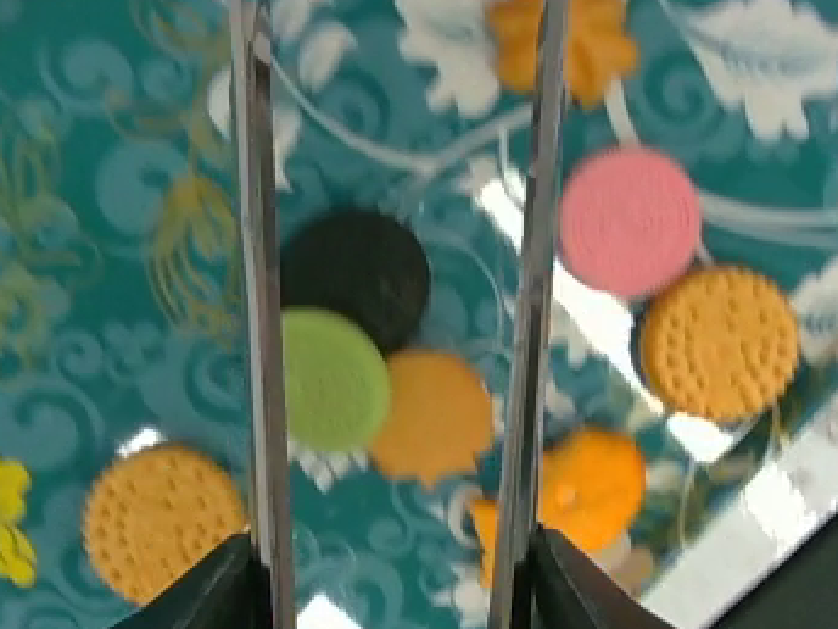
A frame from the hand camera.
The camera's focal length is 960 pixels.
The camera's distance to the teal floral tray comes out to 11.2 in.
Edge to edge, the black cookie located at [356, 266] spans 1.7 in.
